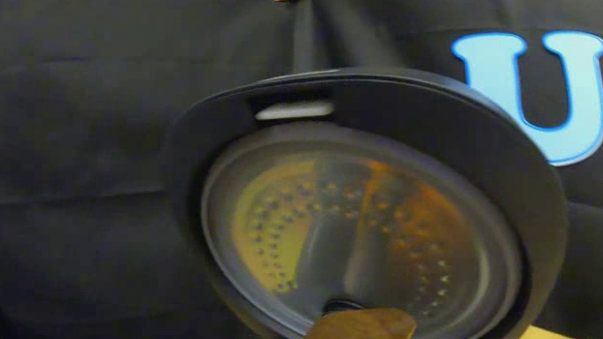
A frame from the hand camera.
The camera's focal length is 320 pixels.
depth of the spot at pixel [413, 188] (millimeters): 114
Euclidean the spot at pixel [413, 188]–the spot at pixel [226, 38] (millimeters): 1085
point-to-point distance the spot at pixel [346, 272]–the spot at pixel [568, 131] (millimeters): 628
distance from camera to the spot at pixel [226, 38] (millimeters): 998
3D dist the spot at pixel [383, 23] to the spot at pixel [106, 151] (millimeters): 871
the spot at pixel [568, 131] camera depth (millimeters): 462
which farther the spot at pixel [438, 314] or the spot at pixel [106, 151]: spot at pixel [106, 151]
